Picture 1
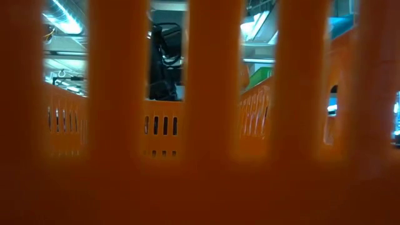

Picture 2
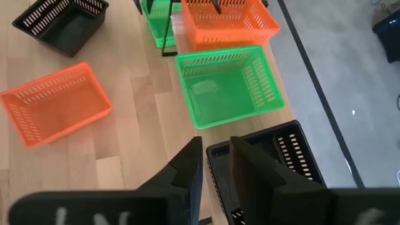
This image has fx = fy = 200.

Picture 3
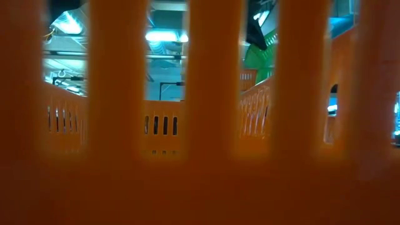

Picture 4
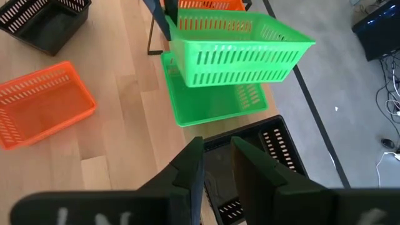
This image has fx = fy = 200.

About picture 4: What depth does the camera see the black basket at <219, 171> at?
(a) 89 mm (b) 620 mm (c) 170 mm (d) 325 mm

d

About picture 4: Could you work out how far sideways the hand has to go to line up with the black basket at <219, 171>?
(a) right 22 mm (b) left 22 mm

a

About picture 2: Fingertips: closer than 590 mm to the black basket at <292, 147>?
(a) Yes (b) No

a

